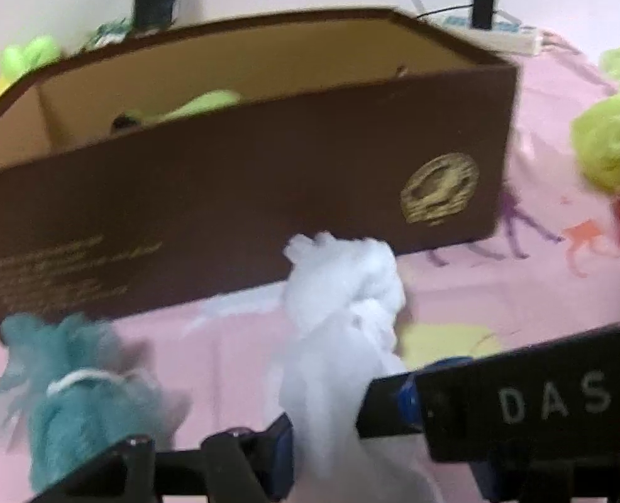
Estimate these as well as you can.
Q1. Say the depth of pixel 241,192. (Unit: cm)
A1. roughly 20.9 cm

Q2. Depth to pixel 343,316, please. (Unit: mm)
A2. roughly 164 mm

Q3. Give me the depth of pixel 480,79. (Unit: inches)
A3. roughly 8.0 in

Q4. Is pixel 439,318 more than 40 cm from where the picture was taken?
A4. no

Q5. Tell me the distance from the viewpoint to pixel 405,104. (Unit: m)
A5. roughly 0.200 m

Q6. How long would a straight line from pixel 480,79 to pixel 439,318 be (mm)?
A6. roughly 121 mm

